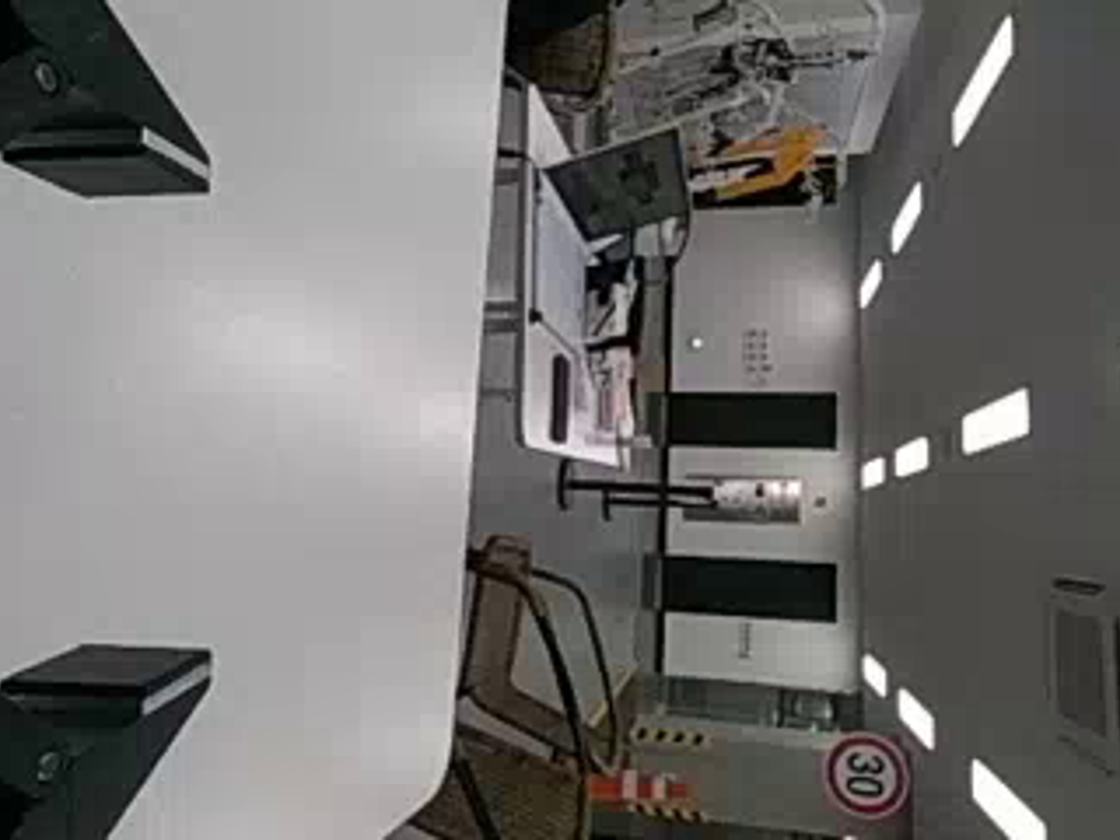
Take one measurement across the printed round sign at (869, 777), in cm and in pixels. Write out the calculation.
True size ≈ 44.2 cm
Endpoints: (827, 777), (908, 777)
Size in pixels = 908 - 827 = 81 px
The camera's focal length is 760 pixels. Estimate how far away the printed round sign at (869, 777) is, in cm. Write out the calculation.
Distance = focal length * true size / size in pixels = 760 * 44.2 / 81 = 414.7 cm
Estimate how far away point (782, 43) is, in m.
3.958
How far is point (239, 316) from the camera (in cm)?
36.6
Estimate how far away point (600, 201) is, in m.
1.391
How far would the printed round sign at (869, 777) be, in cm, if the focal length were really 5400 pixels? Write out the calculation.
Distance = focal length * true size / size in pixels = 5400 * 44.2 / 81 = 2946.7 cm
